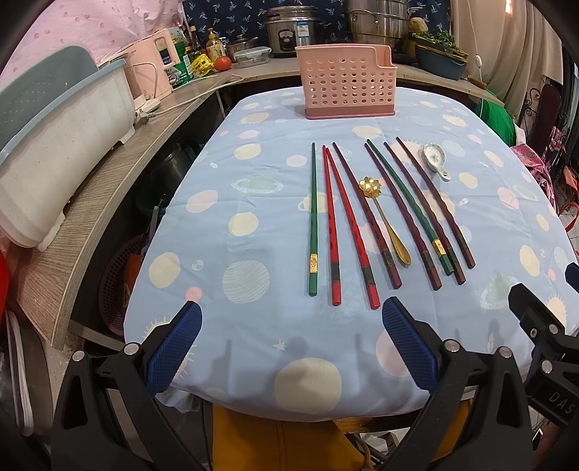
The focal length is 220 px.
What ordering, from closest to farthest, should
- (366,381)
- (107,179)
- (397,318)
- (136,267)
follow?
(397,318) < (366,381) < (107,179) < (136,267)

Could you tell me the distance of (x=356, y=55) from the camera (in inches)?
10.82

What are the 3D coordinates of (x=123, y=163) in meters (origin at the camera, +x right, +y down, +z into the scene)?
(-0.279, -0.119, 0.280)

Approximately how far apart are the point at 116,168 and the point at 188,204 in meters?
0.17

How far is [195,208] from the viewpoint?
278mm

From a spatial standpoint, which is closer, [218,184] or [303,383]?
[303,383]

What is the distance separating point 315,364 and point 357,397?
1.78 inches

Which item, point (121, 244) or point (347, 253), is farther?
point (121, 244)

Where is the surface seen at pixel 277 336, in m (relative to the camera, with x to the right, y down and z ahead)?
(-0.011, 0.084, 0.171)

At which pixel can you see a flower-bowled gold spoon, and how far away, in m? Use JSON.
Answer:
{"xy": [383, 217], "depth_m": 0.227}

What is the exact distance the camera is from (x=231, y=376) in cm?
15.3

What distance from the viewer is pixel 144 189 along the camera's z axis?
561mm

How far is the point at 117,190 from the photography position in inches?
9.12

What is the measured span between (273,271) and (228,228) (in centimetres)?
7.8

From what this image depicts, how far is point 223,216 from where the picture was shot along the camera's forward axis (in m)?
0.26

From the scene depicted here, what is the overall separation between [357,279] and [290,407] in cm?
12.5

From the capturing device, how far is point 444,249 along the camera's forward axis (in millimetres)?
191

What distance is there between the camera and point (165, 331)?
0.253ft
